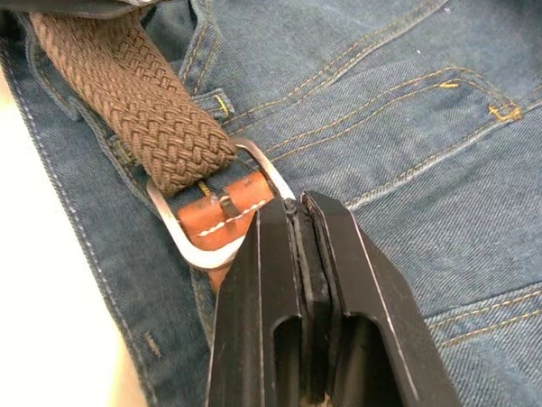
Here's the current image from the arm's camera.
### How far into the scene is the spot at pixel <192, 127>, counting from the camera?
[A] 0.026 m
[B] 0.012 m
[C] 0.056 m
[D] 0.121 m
[D]

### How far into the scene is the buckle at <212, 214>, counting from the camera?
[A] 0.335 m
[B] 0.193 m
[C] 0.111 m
[C]

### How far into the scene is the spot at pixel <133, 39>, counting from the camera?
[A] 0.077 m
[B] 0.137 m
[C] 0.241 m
[B]

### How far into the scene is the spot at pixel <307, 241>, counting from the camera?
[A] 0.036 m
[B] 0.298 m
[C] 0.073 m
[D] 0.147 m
[C]

